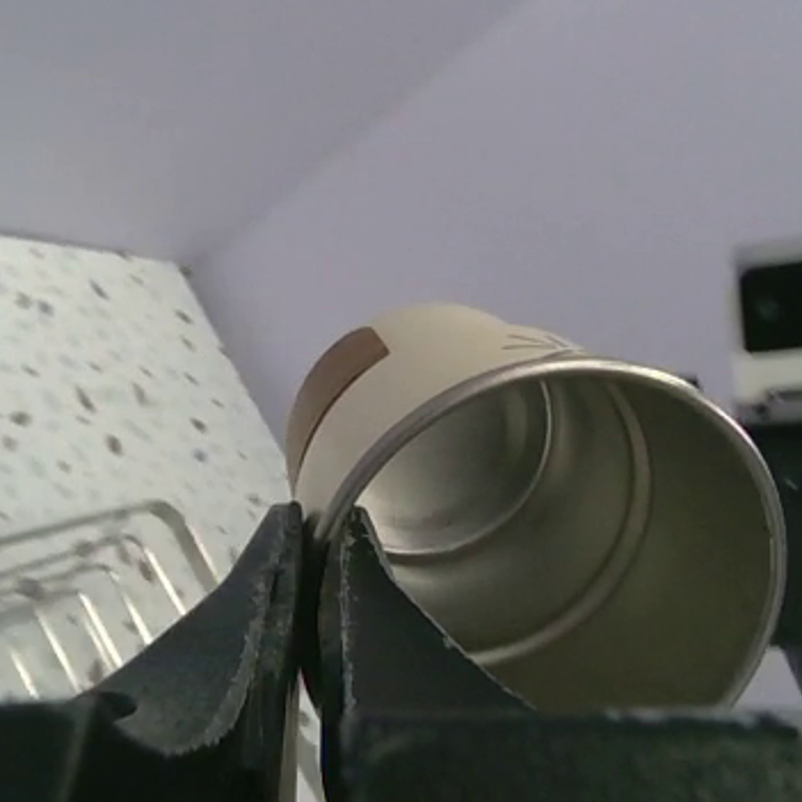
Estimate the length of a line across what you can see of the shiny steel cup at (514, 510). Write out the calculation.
Actual size ≈ 8.8 cm
Edges: (289, 434), (780, 601)
Apparent size = √((780 - 289)² + (601 - 434)²) = 519 px
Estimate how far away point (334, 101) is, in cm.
87.1
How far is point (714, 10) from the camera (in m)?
0.82
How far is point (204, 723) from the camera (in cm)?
6.6
